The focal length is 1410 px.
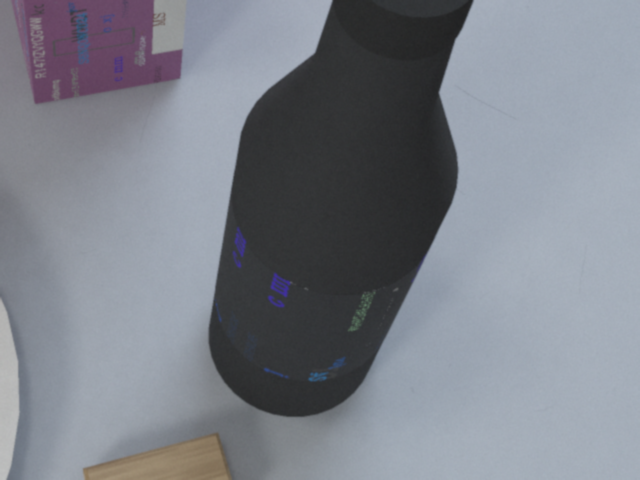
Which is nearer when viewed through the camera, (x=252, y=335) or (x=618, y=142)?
(x=252, y=335)

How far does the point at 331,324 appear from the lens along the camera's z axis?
410 millimetres

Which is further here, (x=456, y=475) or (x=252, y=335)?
(x=456, y=475)

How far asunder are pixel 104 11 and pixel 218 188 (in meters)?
0.08

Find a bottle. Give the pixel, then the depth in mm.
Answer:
[335,205], 354 mm

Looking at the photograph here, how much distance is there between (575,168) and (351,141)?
0.23 m

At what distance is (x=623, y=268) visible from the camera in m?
0.53

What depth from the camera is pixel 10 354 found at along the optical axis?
473 mm

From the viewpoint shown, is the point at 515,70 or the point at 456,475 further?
the point at 515,70

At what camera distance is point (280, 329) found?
1.381ft

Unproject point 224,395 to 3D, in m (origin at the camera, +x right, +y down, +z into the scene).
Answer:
(-0.033, 0.054, 0.493)

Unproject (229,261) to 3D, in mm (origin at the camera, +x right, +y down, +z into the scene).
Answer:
(-27, 6, 419)

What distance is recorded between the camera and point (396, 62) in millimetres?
308

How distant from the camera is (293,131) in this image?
350 millimetres

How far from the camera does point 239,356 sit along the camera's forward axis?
462 millimetres

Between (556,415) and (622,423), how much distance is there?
0.96 inches

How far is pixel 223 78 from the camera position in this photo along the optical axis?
1.788ft

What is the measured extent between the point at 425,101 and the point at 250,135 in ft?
0.20
